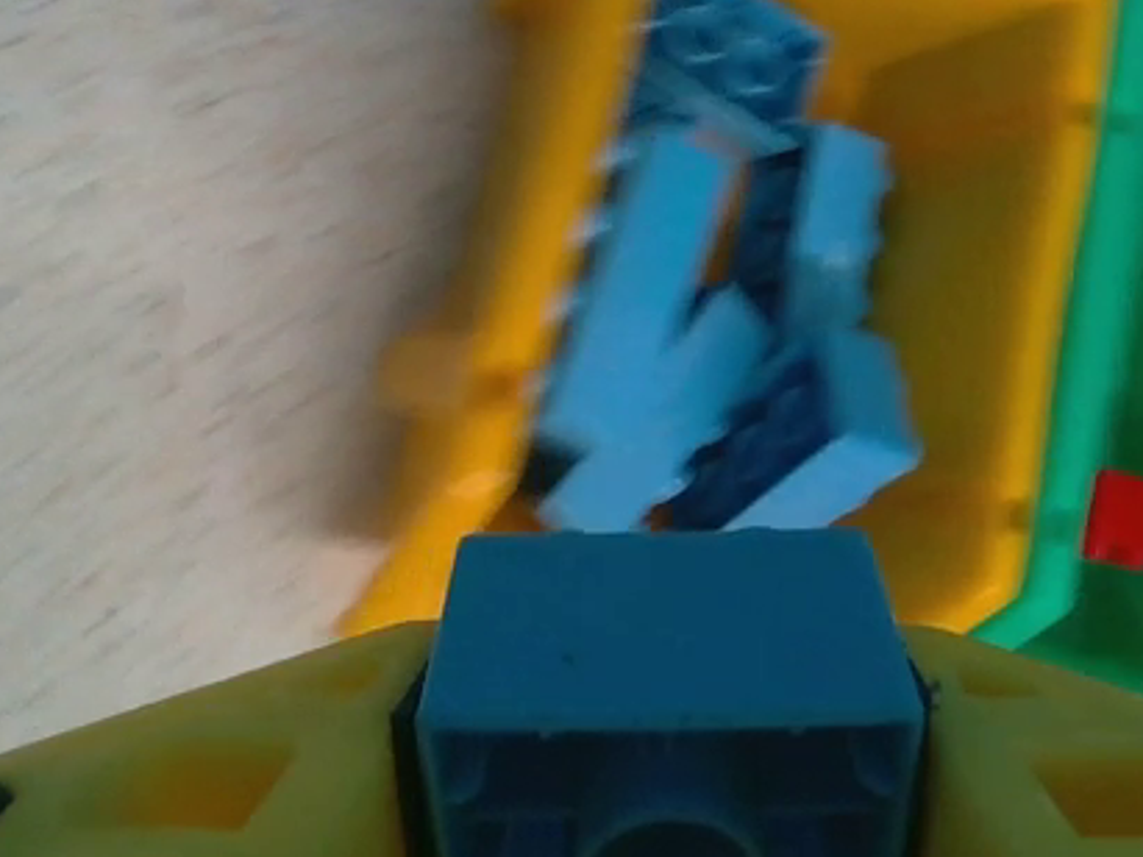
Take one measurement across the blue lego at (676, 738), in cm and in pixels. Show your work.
Actual span ~ 3.3 cm
Edge pixels: (415, 738), (921, 738)
Apparent span = 921 - 415 = 506 px
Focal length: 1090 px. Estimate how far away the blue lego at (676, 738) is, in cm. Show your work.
Distance = focal length * actual span / apparent span = 1090 * 3.3 / 506 = 7.1 cm
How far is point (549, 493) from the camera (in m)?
0.225
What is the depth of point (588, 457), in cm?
22.3
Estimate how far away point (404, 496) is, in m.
0.242
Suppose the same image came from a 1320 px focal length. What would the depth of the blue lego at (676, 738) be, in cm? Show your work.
Distance = focal length * actual span / apparent span = 1320 * 3.3 / 506 = 8.6 cm
